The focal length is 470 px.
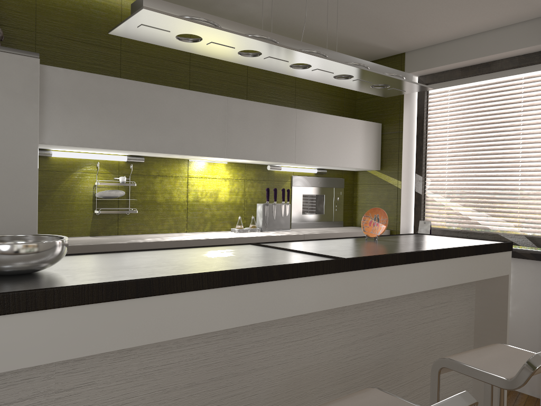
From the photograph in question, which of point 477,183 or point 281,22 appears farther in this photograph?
point 477,183

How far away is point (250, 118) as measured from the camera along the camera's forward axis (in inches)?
134

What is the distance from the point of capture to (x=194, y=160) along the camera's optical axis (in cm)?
350

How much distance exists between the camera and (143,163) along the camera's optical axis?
3267 millimetres

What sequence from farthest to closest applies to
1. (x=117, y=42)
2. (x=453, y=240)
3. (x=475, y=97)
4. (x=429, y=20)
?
1. (x=475, y=97)
2. (x=429, y=20)
3. (x=117, y=42)
4. (x=453, y=240)

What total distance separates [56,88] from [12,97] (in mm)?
289

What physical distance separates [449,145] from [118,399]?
12.2 m

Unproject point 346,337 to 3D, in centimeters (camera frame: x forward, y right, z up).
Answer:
(223, 36, -64)

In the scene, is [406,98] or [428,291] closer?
[428,291]

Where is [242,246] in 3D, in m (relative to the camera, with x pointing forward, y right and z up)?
(2.29, -0.14, -0.21)

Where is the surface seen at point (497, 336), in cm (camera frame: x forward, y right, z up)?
(286, 139, -81)

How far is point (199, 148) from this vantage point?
10.4 ft

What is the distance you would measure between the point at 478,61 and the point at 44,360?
3.71 m

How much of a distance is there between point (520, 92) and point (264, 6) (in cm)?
205

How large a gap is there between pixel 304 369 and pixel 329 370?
16cm

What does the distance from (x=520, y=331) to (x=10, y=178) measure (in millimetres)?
3438

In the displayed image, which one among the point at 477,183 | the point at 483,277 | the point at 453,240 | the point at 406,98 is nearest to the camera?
the point at 483,277

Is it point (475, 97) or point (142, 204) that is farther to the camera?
point (475, 97)

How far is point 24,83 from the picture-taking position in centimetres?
237

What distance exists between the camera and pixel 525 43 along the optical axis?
3.36 metres

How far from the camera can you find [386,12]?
10.7 ft

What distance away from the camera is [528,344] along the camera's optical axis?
334cm

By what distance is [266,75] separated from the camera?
154 inches
